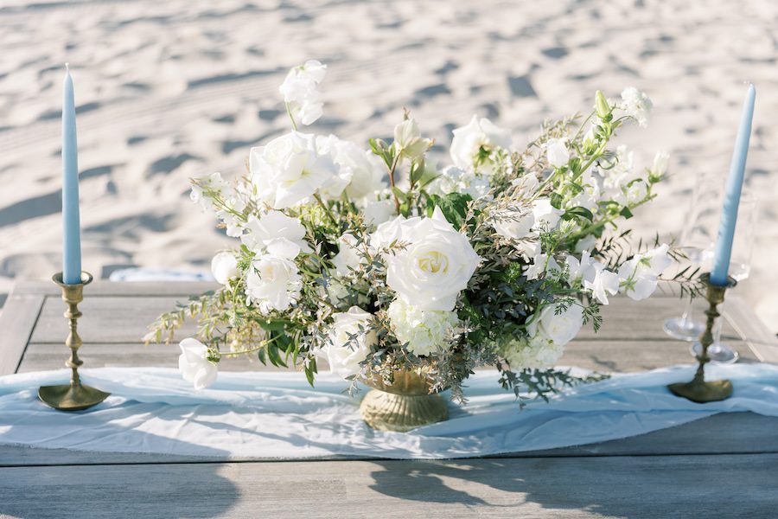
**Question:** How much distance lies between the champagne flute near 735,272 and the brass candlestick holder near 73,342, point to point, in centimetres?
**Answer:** They're about 86.7 centimetres apart.

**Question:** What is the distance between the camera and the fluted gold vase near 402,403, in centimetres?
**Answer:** Depth: 169.3 centimetres.

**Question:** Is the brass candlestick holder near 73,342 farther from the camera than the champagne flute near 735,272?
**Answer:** Nope

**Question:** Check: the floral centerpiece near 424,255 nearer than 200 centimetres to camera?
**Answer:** Yep

